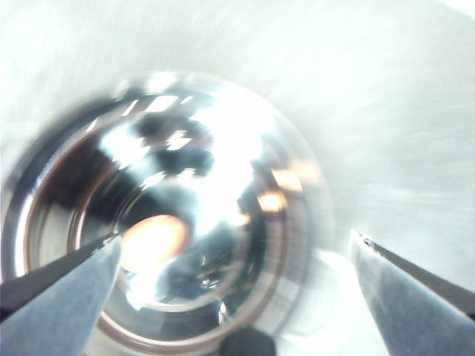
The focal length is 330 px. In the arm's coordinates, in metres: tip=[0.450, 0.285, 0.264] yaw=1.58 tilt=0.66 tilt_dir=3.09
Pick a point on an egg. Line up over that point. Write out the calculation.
Egg: pixel (153, 240)
Going straight down, the gripper lands at: (231, 262)
Error right in the image ≈ -0.081 m
Error up in the image ≈ 0.022 m
Image right, in the arm's axes = (cos(yaw), sin(yaw)) = (cos(1.58), sin(1.58)) = (-0.009, 1.000)
Image up, in the arm's axes = (-sin(yaw), cos(yaw)) = (-1.000, -0.009)
Move = error right × image right + error up × image up = -0.081 × (-0.009, 1.000) + 0.022 × (-1.000, -0.009) = (-0.021, -0.081) m
Target = tip + move = (0.450, 0.285) + (-0.021, -0.081) = (0.429, 0.204) m
Distance to move = √((-0.021)² + (-0.081)²) = 0.084 m
Already lined up (within 0.02 m)? 0.084 ≥ 0.02, so no
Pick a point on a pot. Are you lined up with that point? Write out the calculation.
Pot: pixel (160, 215)
Going straight down, the gripper lands at: (231, 262)
Error right in the image ≈ -0.076 m
Error up in the image ≈ 0.048 m
Image right, in the arm's axes = (cos(yaw), sin(yaw)) = (cos(1.58), sin(1.58)) = (-0.009, 1.000)
Image up, in the arm's axes = (-sin(yaw), cos(yaw)) = (-1.000, -0.009)
Move = error right × image right + error up × image up = -0.076 × (-0.009, 1.000) + 0.048 × (-1.000, -0.009) = (-0.047, -0.076) m
Target = tip + move = (0.450, 0.285) + (-0.047, -0.076) = (0.403, 0.209) m
Distance to move = √((-0.047)² + (-0.076)²) = 0.089 m
Lined up (within 0.02 m)? 0.089 ≥ 0.02, so no
